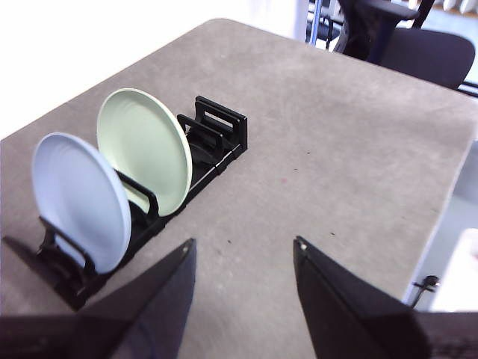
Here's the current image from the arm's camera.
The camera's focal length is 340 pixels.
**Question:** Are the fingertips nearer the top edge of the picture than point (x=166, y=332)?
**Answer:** yes

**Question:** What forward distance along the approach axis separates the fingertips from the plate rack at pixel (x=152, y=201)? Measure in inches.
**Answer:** 14.7

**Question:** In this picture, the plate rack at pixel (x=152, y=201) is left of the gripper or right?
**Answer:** left

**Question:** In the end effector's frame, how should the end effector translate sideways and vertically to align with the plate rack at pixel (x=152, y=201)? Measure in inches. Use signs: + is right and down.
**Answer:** [-5.6, 5.6]

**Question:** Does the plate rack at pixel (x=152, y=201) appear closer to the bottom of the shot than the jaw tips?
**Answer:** no

